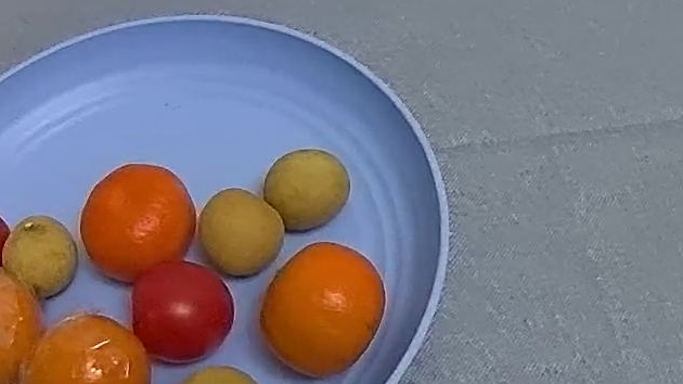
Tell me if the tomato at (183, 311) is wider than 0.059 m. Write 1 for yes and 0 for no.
0
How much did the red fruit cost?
I can't tell its price from the photo.
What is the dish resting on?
The dish is resting on a grey cloth.
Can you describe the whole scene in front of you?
I see a round, light blue dish holding several round fruits in orange, red and yellowish-brown. Some of the orange ones near the lower left look wrapped in clear, shiny plastic. The dish rests on a grey cloth surface with a faint crease on the right.
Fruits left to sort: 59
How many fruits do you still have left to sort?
I have 59 fruits left to sort.
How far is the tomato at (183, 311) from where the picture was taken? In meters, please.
0.234
